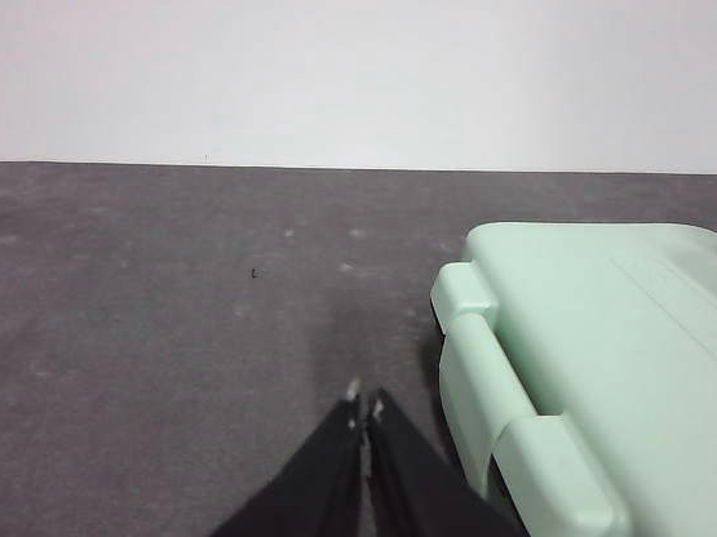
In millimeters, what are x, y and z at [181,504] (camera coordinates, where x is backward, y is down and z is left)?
(-271, 108, 81)

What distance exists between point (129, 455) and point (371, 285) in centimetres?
22.3

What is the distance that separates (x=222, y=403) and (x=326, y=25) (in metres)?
0.47

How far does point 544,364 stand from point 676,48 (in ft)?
2.09

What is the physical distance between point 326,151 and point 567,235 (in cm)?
42.5

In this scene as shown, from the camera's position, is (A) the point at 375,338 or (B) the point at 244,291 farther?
(B) the point at 244,291

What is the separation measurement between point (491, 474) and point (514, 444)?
0.087ft

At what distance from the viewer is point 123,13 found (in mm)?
626

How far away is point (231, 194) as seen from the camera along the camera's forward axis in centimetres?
62.3

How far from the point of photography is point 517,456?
20.8 centimetres

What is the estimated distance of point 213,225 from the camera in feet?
1.81

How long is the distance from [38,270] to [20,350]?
10.9 cm

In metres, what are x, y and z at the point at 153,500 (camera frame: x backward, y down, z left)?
(-0.271, 0.106, 0.094)

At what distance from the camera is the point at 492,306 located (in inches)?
11.40

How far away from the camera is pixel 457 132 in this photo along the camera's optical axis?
2.381 feet

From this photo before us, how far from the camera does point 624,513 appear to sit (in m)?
0.18

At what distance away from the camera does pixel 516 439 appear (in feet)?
0.70

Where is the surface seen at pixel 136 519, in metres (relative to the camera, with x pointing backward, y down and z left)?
(-0.262, 0.111, 0.098)

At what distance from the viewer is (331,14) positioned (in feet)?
2.13

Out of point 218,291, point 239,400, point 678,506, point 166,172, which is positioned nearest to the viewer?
point 678,506

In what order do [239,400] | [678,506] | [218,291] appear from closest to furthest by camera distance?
[678,506]
[239,400]
[218,291]

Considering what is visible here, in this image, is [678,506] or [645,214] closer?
[678,506]
